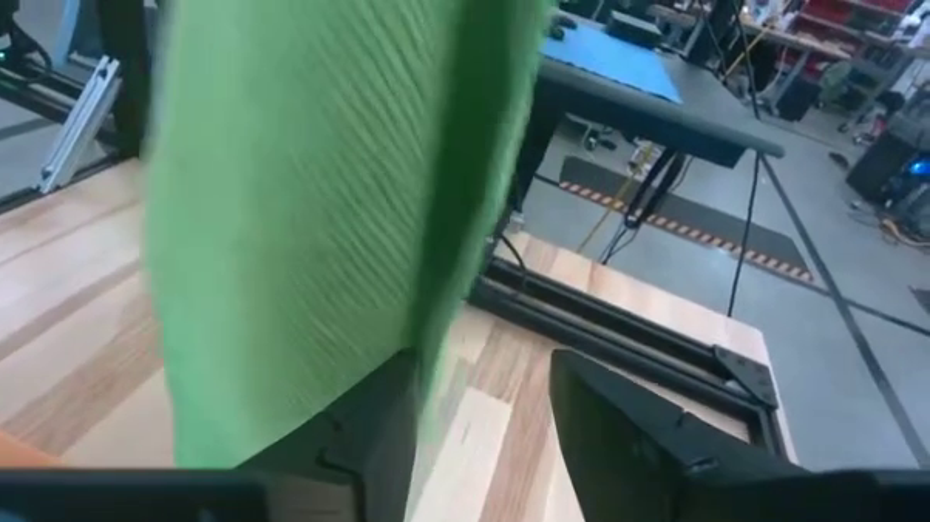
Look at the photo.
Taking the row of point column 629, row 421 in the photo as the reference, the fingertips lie above it.
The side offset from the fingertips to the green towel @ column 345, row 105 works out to 29 mm left.
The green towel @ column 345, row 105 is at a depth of 100 mm.
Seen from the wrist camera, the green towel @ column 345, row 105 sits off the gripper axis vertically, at 53 mm up.
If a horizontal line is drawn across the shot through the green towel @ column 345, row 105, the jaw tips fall below it.
